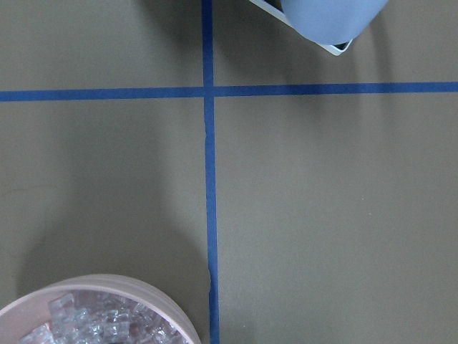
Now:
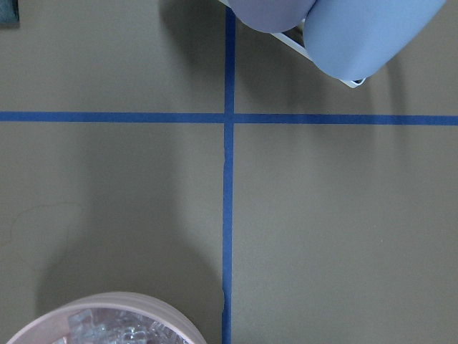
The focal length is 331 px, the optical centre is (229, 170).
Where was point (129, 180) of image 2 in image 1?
[107, 160]
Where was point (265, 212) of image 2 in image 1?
[250, 188]
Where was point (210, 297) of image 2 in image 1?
[196, 277]
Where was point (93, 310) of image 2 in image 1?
[75, 294]
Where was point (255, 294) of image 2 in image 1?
[242, 273]
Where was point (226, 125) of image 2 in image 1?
[206, 99]
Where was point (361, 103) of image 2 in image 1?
[345, 71]
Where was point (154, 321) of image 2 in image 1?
[137, 303]
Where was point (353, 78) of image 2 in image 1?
[336, 43]
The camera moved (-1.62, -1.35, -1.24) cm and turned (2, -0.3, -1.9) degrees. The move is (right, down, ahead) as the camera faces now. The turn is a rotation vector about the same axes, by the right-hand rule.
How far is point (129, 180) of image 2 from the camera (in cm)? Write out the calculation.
Match in image 1: (107, 160)
Lens distortion: small
Corrected for the turn = (107, 160) rotated by (-2, 0.3, 1.9) degrees = (109, 168)
Shift in x = 109 - 129 = -20 px
Pixels from centre = 109 - 229 = -120 px
Depth = (focal length * move right - pixels from centre * move ahead) / shift = (331 * (-1.62) - (-120) * (-1.24)) / (-20) = (-536.22 - 148.8) / (-20) = -685.02 / (-20) = 34.3 cm
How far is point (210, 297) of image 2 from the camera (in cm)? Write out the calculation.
Match in image 1: (196, 277)
Lens distortion: small
Corrected for the turn = (196, 277) rotated by (-2, 0.3, 1.9) degrees = (194, 289)
Shift in x = 194 - 210 = -16 px
Pixels from centre = 194 - 229 = -35 px
Depth = (focal length * move right - pixels from centre * move ahead) / shift = (331 * (-1.62) - (-35) * (-1.24)) / (-16) = (-536.22 - 43.4) / (-16) = -579.62 / (-16) = 36.2 cm
